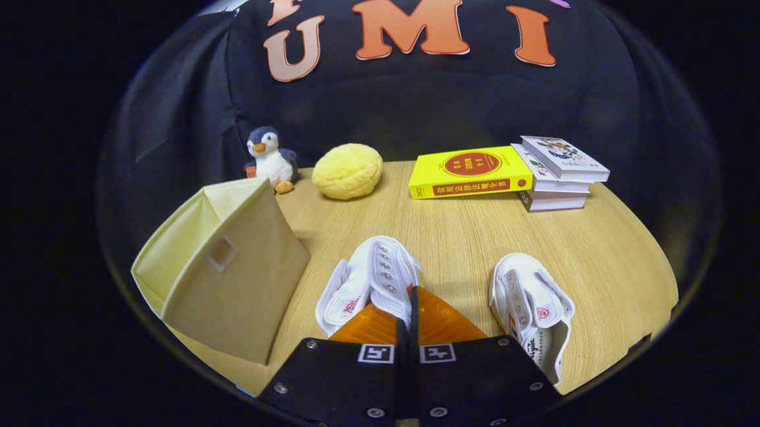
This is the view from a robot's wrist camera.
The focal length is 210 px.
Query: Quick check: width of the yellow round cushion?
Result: 6.8 inches
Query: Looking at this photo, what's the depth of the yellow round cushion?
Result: 17.9 inches
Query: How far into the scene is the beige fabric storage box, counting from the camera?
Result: 6.4 inches
